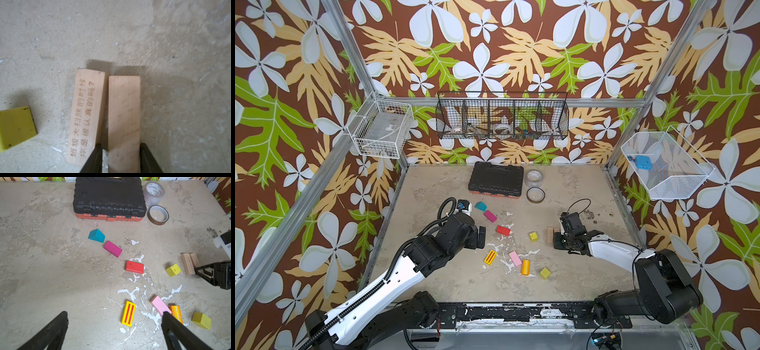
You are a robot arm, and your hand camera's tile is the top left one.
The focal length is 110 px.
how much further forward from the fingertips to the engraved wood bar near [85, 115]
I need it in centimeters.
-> 1.0 centimeters
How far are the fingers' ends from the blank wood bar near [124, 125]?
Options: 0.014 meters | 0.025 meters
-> 0.025 meters
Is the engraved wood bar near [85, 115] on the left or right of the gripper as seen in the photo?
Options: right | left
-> left
